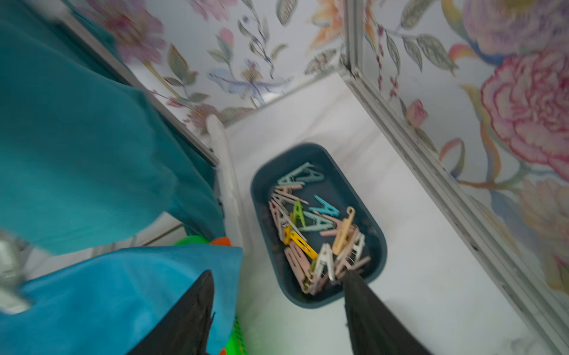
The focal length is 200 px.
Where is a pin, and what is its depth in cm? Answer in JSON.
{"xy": [321, 223], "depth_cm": 36.5}
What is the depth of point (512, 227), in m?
0.31
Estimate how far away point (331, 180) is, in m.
0.40
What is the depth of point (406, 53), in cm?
39.5
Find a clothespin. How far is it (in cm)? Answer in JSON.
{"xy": [340, 240], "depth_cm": 32.7}
